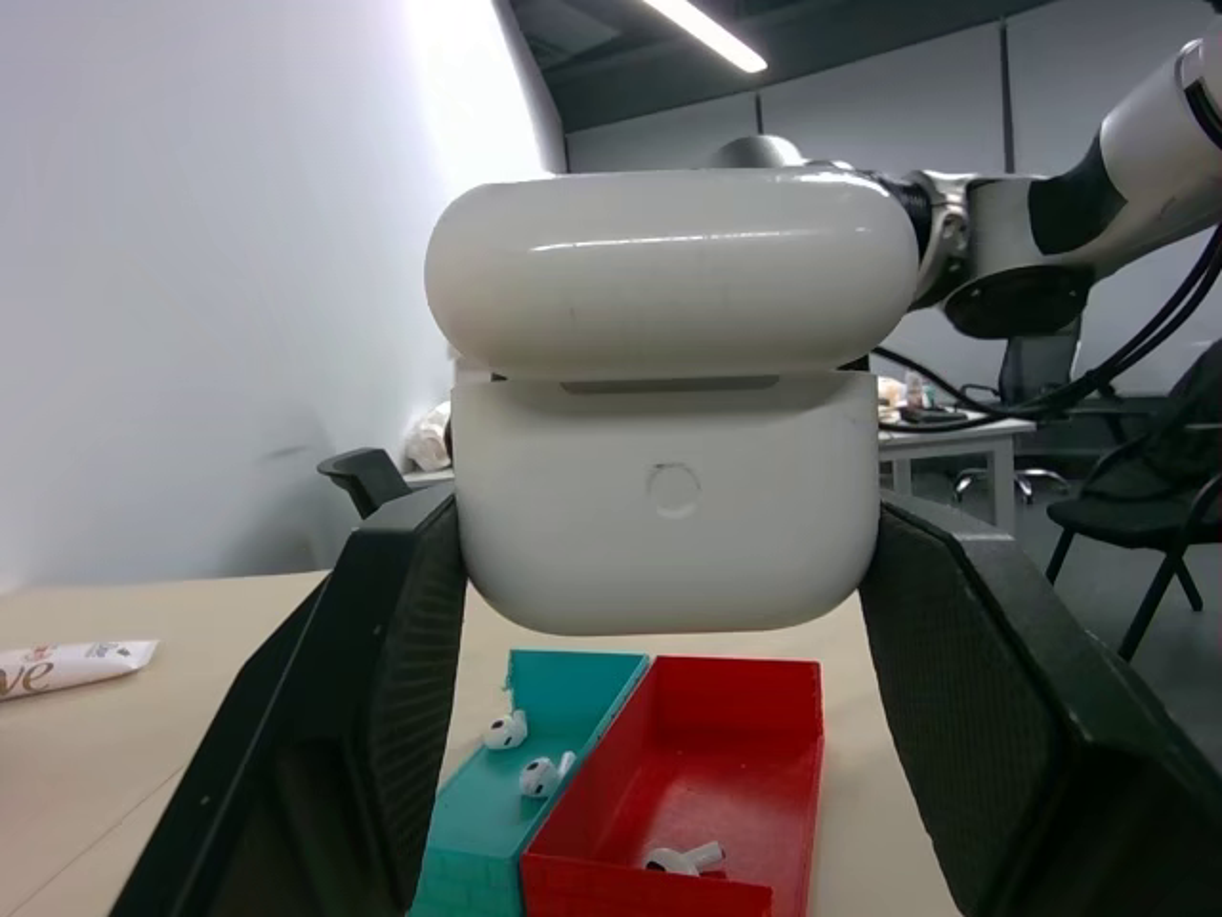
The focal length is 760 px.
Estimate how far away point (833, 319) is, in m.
0.07
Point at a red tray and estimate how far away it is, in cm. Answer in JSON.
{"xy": [711, 755], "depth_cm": 33.4}
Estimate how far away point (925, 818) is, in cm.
7.8
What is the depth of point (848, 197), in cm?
7.5
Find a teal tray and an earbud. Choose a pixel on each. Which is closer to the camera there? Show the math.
Teal tray: at (455, 864), depth ≈ 22.4 cm
Earbud: at (506, 734), depth ≈ 36.3 cm
Compare the depths: 22.4 < 36.3
Closer: teal tray
